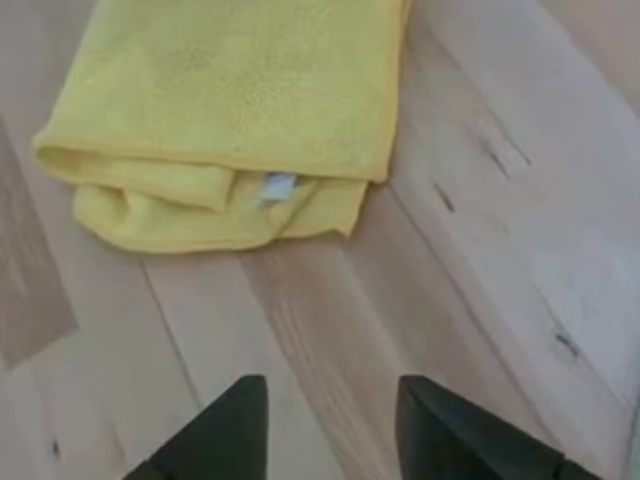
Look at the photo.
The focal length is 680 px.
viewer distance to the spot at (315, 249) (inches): 12.1
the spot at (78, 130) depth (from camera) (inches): 12.7
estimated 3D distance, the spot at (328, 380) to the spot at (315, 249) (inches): 2.3
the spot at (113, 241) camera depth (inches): 12.7
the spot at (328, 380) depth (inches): 11.3
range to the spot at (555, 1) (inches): 12.4
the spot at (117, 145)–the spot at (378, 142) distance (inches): 4.8
